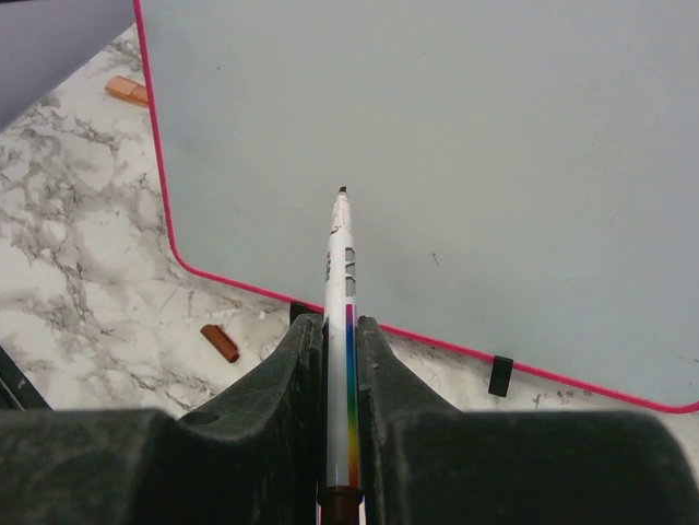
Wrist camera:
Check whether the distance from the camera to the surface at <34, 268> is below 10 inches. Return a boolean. False
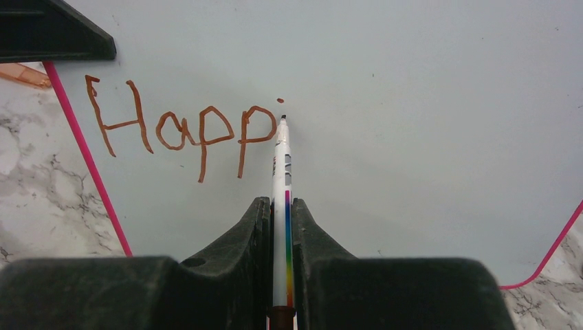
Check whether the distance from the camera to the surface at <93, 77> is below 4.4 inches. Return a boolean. False
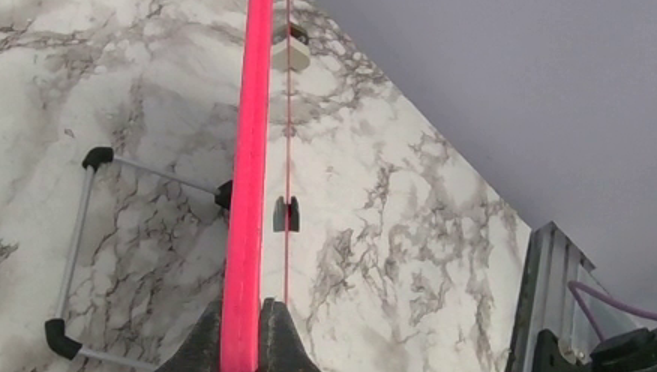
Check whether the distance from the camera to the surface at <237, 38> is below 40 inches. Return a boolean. True
